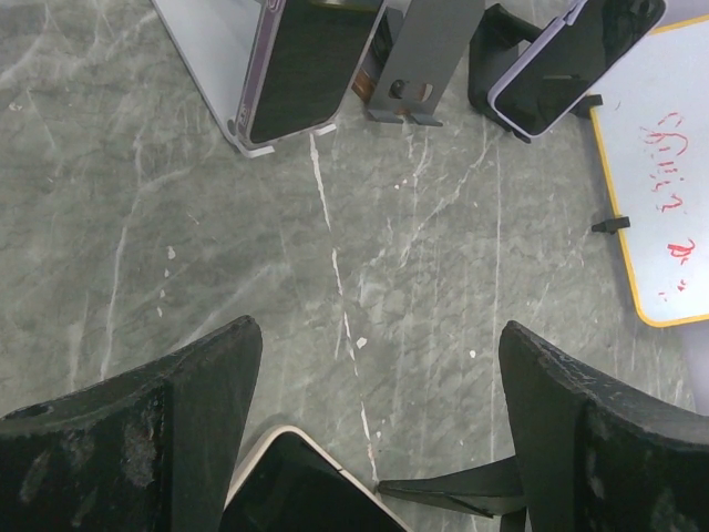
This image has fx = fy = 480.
closer one? the point at (175, 162) / the point at (401, 149)
Answer in a sentence.
Of the point at (175, 162) and the point at (401, 149), the one in front from the camera's view is the point at (175, 162).
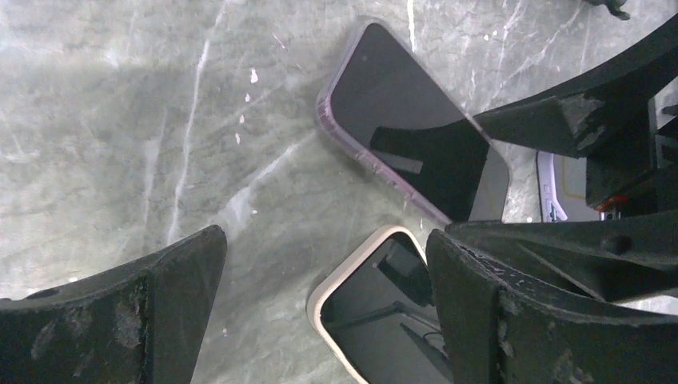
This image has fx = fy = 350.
closer one? the point at (343, 163) / the point at (516, 155)
Answer in a sentence.
Of the point at (343, 163) and the point at (516, 155), the one in front from the camera's view is the point at (343, 163).
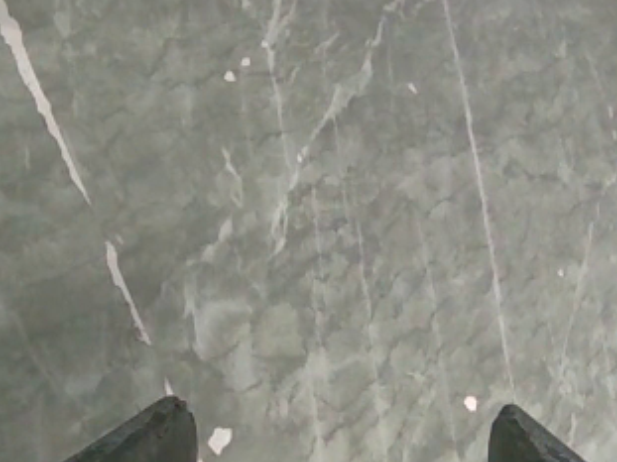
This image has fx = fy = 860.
closer one? the point at (435, 169) / the point at (106, 215)
Answer in a sentence.
Of the point at (435, 169) and the point at (106, 215), the one in front from the camera's view is the point at (106, 215).
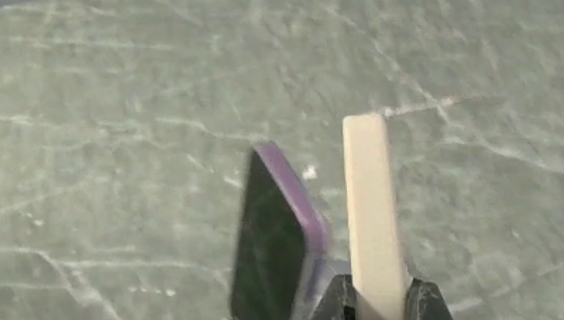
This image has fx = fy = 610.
closer one? the point at (198, 42) / the point at (433, 88)
Answer in a sentence.
Of the point at (198, 42) and the point at (433, 88), the one in front from the camera's view is the point at (433, 88).
